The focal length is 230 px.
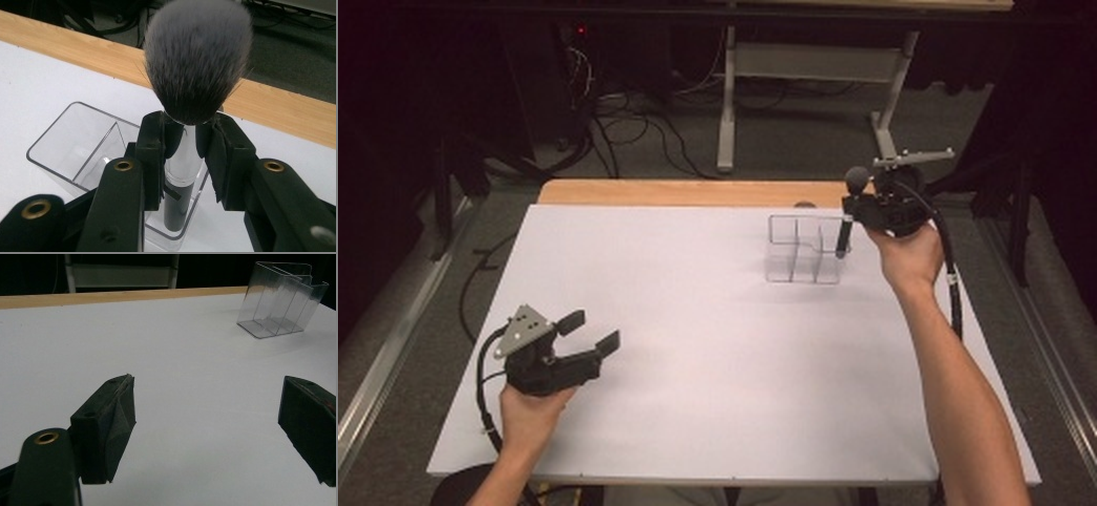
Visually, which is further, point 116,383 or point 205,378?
point 205,378

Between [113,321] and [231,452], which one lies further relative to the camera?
[113,321]

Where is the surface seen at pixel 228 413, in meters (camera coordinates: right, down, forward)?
(0.063, 0.034, 0.233)

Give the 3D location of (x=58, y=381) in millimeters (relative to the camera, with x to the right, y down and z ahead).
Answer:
(-112, 2, 241)

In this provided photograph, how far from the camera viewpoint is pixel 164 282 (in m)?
1.81

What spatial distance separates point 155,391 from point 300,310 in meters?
0.29

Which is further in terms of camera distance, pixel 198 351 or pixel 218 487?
pixel 198 351

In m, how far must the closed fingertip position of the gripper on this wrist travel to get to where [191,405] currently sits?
0.12

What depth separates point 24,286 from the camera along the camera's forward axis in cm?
146.0

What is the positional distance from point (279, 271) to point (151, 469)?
0.35 metres

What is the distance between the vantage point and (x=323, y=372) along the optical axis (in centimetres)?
31.1

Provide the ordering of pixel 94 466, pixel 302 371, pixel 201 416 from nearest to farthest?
pixel 94 466
pixel 201 416
pixel 302 371

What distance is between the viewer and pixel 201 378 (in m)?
0.27

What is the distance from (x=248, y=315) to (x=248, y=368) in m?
0.12

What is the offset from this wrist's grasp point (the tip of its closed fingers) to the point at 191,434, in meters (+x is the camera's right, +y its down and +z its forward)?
(0.004, 0.042, 0.096)

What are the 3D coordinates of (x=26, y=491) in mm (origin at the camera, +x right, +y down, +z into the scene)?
(-29, 23, 49)

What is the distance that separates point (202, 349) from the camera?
1.059 ft

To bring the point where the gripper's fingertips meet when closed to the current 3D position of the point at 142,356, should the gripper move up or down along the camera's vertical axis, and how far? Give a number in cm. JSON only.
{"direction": "up", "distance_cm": 3.7}

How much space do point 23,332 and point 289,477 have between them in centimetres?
33.9

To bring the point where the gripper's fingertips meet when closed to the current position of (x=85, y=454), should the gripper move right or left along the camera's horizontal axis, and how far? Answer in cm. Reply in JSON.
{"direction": "left", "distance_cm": 4.3}

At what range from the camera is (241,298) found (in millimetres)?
507

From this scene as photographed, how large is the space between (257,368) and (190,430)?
15.1cm

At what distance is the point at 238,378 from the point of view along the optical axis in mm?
280

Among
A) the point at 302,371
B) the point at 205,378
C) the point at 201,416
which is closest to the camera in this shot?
the point at 201,416

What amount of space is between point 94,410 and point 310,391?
0.248ft

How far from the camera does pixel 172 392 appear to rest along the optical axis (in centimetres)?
24.7

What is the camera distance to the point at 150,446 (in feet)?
0.64
